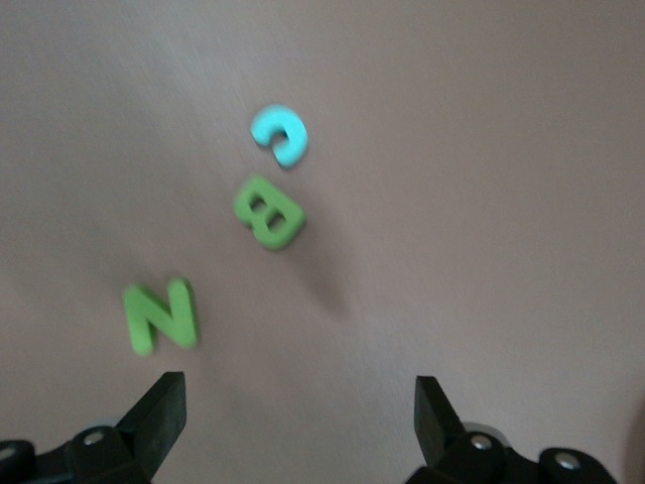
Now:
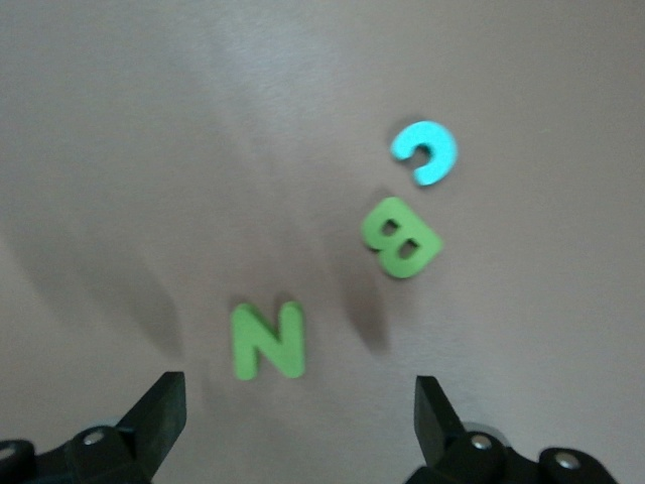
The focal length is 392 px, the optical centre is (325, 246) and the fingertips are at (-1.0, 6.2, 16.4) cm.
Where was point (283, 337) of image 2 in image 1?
[174, 311]
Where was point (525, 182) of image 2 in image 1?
[373, 156]
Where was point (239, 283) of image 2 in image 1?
[128, 265]
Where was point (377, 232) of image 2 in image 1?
[247, 208]
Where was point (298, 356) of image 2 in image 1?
[191, 328]
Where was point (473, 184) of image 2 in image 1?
[327, 159]
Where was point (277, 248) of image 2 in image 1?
[160, 229]
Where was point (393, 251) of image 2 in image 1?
[263, 224]
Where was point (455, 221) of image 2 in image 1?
[316, 194]
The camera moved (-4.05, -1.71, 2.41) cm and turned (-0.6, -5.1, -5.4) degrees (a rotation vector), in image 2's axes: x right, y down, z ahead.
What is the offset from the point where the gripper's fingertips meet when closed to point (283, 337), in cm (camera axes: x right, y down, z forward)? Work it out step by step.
Match in image 1: (174, 311)
Lens distortion: small
With the camera's turn undone = (174, 311) rotated by (0.6, 5.1, 5.4) degrees = (208, 292)
Parallax in x = 208 - 283 = -75 px
Pixels from centre = 208 - 325 = -117 px
Depth = (focal length · move right - pixels from centre · move ahead) / parallax = (392 · (-4.05) - (-117) · 2.41) / (-75) = (-1587.6 - (-281.97)) / (-75) = -1305.63 / (-75) = 17.4 cm
Right of the camera = (x - centre x) · depth / focal length = (283 - 325) · 17.4 / 392 = -1.9 cm
Down from the camera = (y - centre y) · depth / focal length = (337 - 246) · 17.4 / 392 = 4.0 cm
From the fingertips = (right, down, depth) - fingertips = (-1.9, 4.0, 17.4) - (-1.0, 6.2, 16.4) = (-0.9, -2.2, 1.0) cm
Between the fingers? no
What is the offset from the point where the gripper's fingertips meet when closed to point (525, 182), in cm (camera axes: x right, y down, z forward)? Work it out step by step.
Match in image 1: (373, 156)
Lens distortion: small
With the camera's turn undone = (373, 156) rotated by (0.6, 5.1, 5.4) degrees = (418, 157)
Parallax in x = 418 - 525 = -107 px
Pixels from centre = 418 - 325 = 93 px
Depth = (focal length · move right - pixels from centre · move ahead) / parallax = (392 · (-4.05) - 93 · 2.41) / (-107) = (-1587.6 - 224.13) / (-107) = -1811.73 / (-107) = 16.9 cm
Right of the camera = (x - centre x) · depth / focal length = (525 - 325) · 16.9 / 392 = 8.6 cm
Down from the camera = (y - centre y) · depth / focal length = (182 - 246) · 16.9 / 392 = -2.8 cm
From the fingertips = (right, down, depth) - fingertips = (8.6, -2.8, 16.9) - (-1.0, 6.2, 16.4) = (9.6, -9.0, 0.5) cm
Between the fingers? no
